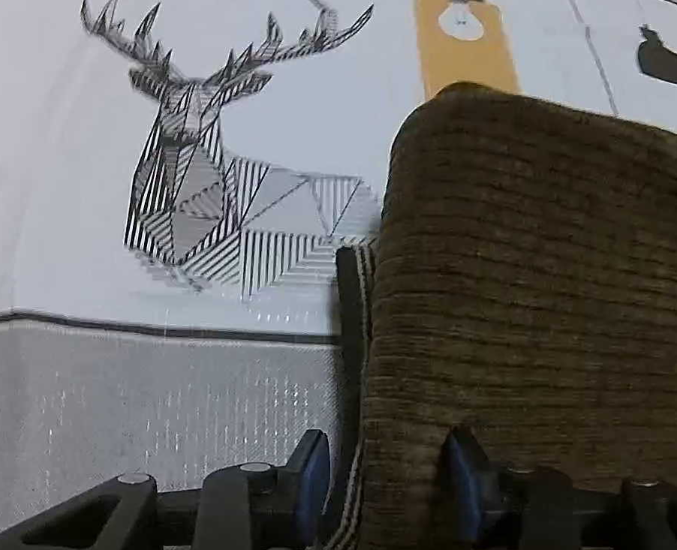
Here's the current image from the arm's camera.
### Checking: how far is the geometric deer at (201, 159) from my camera right now?
A: 14.7 inches
B: 30.1 inches
C: 10.3 inches
D: 21.0 inches
C

### Out of the spot at pixel (14, 431) and the spot at pixel (246, 54), which is closer in?
A: the spot at pixel (246, 54)
B: the spot at pixel (14, 431)
B

### Say which is nearer to the lens: the spot at pixel (17, 317) or the spot at pixel (178, 31).
A: the spot at pixel (178, 31)
B: the spot at pixel (17, 317)
B

